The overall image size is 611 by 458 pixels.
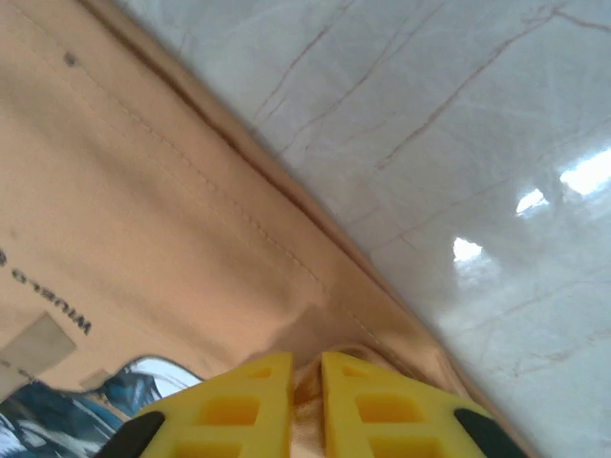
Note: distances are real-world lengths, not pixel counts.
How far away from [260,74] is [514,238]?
6.4 centimetres

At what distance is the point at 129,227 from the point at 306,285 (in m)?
0.053

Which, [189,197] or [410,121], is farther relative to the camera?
[189,197]

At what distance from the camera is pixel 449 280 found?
0.089m

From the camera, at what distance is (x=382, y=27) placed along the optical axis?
6.7 cm

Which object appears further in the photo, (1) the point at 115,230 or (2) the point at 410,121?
(1) the point at 115,230

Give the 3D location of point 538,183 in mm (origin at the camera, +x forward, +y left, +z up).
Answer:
(73, -47, 9)

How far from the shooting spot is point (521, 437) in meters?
0.108

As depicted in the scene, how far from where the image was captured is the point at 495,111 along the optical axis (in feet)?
0.225

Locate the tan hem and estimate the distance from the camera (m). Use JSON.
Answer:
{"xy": [315, 315], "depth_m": 0.100}

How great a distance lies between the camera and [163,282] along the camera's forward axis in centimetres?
11.1

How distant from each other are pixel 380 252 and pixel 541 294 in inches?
1.47

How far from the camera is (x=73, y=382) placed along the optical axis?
5.97 inches

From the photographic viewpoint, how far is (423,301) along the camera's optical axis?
0.306 ft

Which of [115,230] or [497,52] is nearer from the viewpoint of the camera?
[497,52]

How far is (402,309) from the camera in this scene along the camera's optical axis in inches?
3.69

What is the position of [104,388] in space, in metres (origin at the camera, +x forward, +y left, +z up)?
(0.145, 0.077, -0.062)
